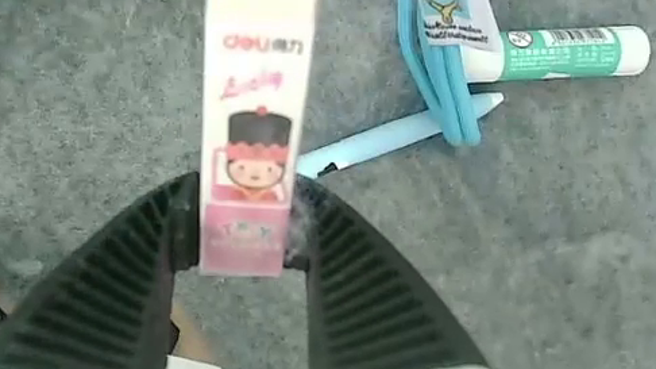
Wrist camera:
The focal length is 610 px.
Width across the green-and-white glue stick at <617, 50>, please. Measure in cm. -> 1.8
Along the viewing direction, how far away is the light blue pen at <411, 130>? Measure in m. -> 0.243
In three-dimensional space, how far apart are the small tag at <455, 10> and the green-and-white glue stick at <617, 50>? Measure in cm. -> 6.7
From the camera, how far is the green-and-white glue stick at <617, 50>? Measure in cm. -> 23.9
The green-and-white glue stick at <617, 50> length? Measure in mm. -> 77
